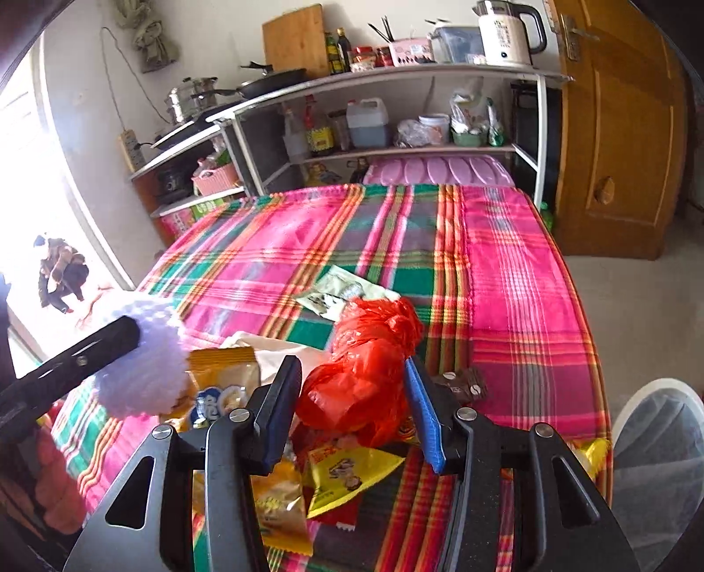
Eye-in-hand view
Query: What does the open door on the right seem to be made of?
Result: Brown wood
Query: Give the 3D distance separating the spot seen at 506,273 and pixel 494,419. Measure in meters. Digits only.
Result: 0.137
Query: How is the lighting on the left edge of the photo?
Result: The left edge is very bright and washed out by light coming in from outside.
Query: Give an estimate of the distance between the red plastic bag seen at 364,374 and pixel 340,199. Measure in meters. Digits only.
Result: 0.335
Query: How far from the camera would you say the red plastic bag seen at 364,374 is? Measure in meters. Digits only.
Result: 0.112
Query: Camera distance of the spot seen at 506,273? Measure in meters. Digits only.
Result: 0.217
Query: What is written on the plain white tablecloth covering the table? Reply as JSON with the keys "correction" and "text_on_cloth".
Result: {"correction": "The tablecloth is not plain white; it is a multicoloured plaid with a lot of pink, green and red.", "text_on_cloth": null}
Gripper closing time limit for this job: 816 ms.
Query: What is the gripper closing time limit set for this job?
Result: The gripper closing time limit is 816 ms.
